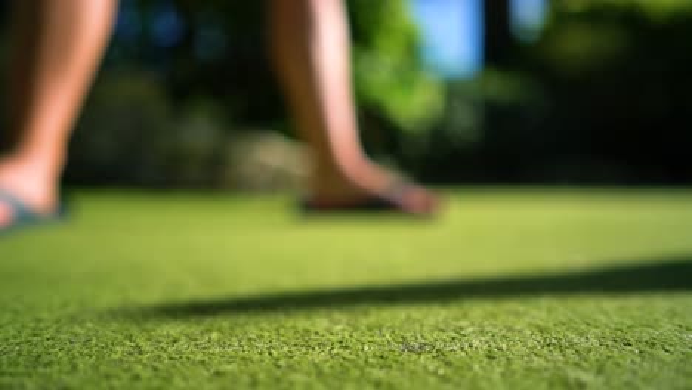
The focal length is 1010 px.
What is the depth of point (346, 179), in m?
1.915
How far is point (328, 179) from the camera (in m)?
1.920
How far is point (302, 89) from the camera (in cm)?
190.3
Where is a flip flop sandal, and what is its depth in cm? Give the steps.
Pixel: (368, 204)
Edges: (300, 207), (435, 207)
Size in pixels = 435 - 300 = 135 px
Actual size: about 25.5 cm
Distance from the camera = focal length * actual size / size in pixels = 1010 * 25.5 / 135 = 190.8 cm
